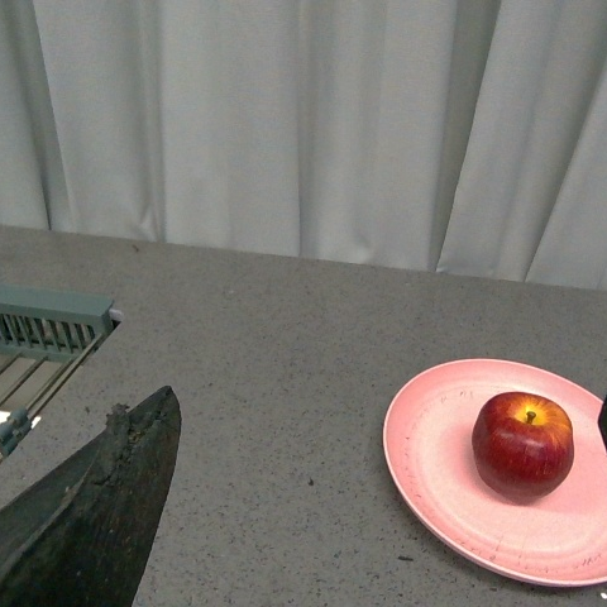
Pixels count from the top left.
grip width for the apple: 7.2 cm
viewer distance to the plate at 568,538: 38.0 cm
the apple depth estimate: 36.7 cm
